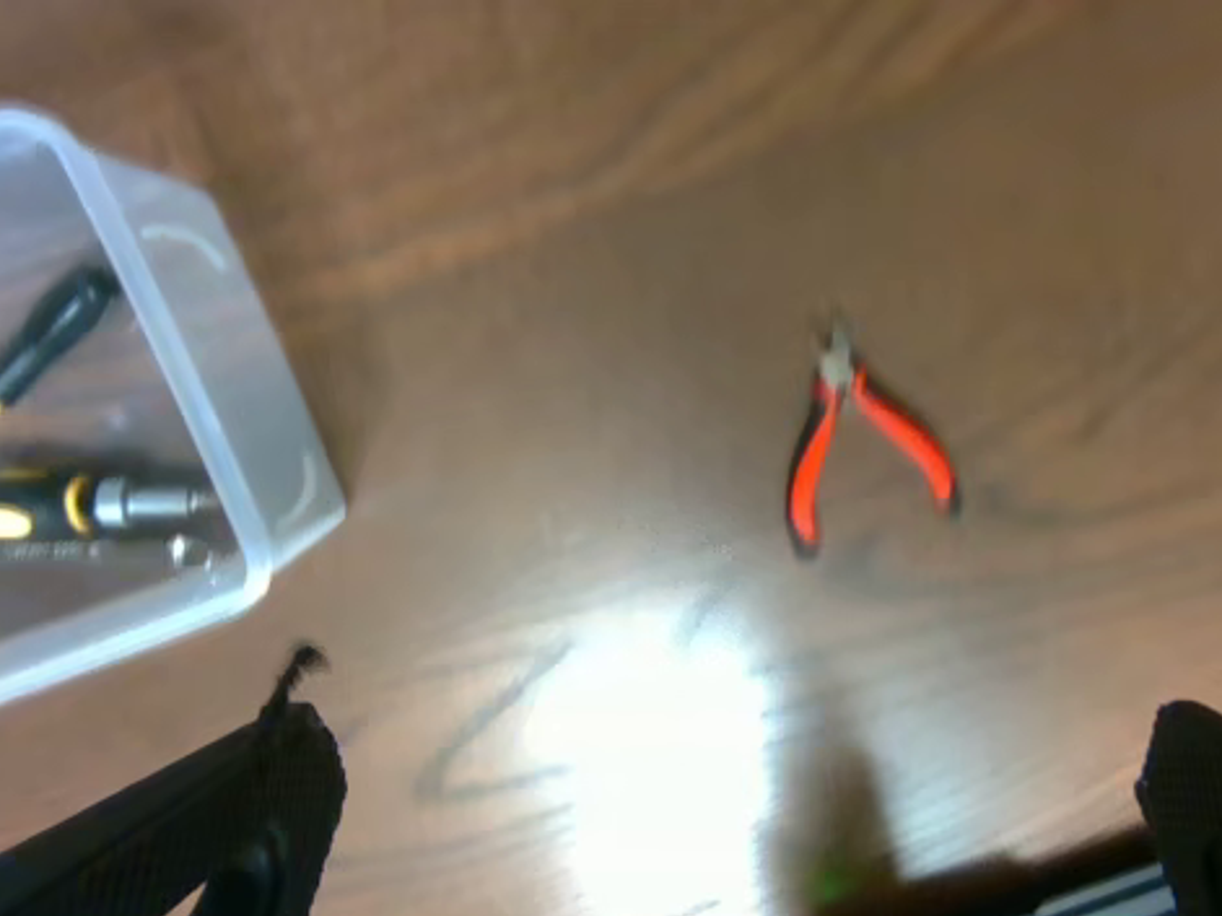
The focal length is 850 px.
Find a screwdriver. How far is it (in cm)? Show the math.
Location: (11, 504)
Edge pixels: (73, 470), (73, 538)
Span in pixels = 538 − 470 = 68 px
Actual span ≈ 3.0 cm
Depth = focal length × actual span / span in pixels = 850 × 3.0 / 68 = 37.5 cm
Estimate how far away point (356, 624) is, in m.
0.41
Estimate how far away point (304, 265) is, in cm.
38.0
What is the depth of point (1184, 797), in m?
0.09
